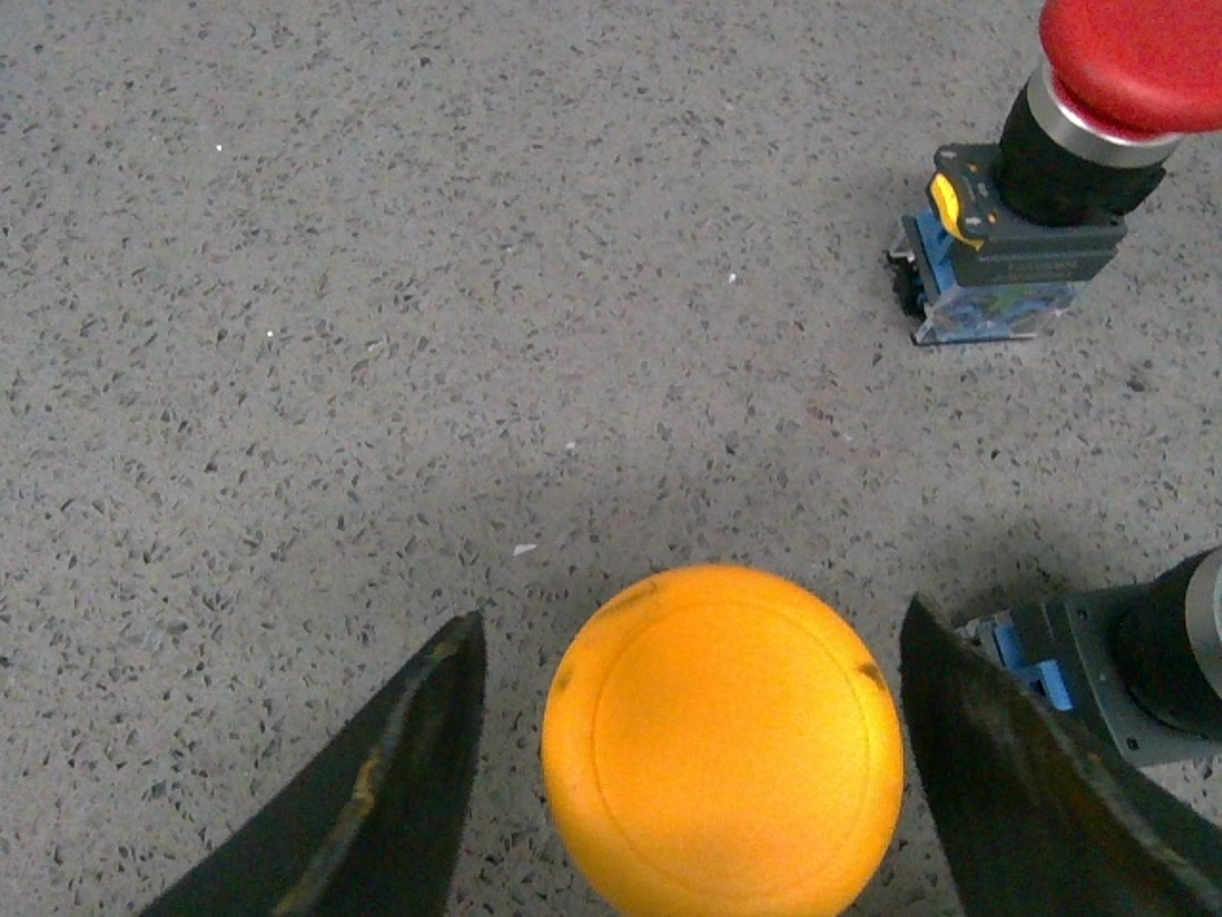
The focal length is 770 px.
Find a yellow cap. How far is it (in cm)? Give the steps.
Position in the image: (722, 746)
Opposite edges: (543, 742), (900, 742)
Size in the image = 900 - 543 = 357 px
Physical size ≈ 3.7 cm
Distance from the camera = focal length × physical size / size in the image = 770 × 3.7 / 357 = 8.0 cm
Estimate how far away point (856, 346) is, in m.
0.186
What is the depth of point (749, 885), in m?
0.072
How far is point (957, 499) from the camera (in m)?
0.170
